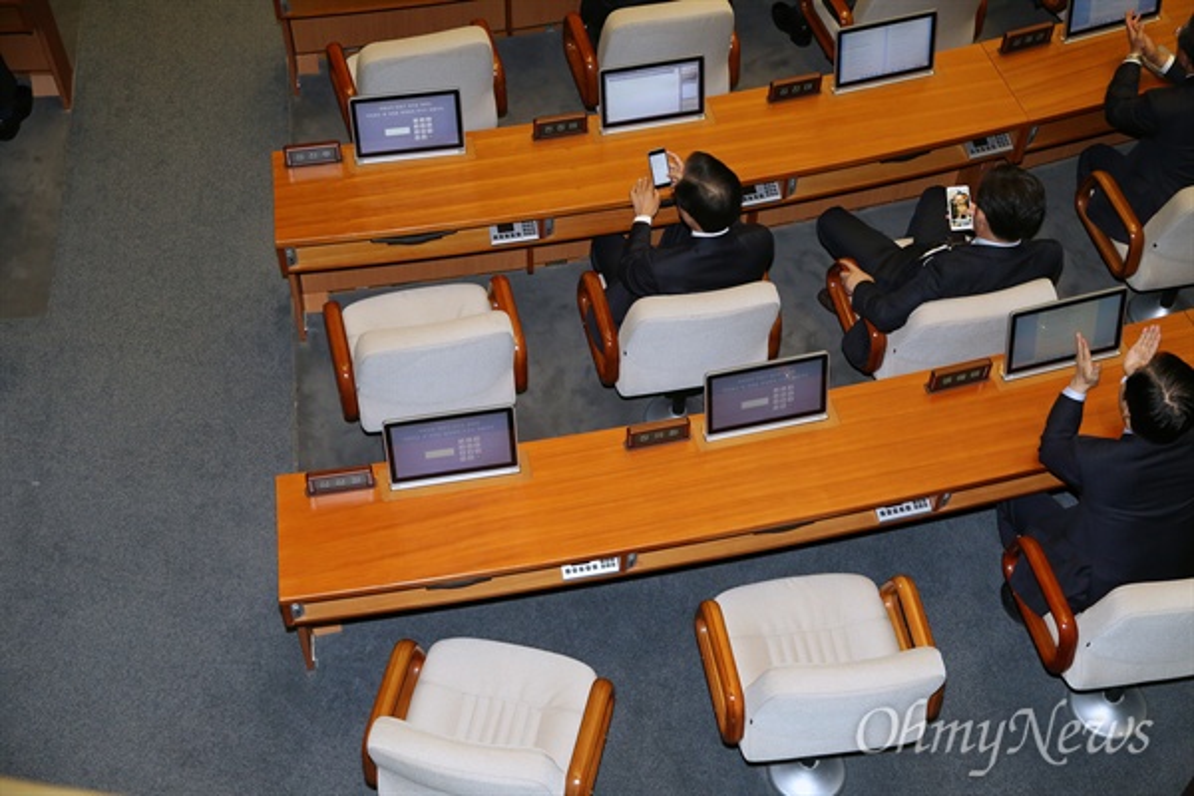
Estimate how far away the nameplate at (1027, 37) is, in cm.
595.3
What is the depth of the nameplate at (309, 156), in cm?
546.9
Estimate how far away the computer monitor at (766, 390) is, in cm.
471.5
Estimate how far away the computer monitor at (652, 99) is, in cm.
560.5
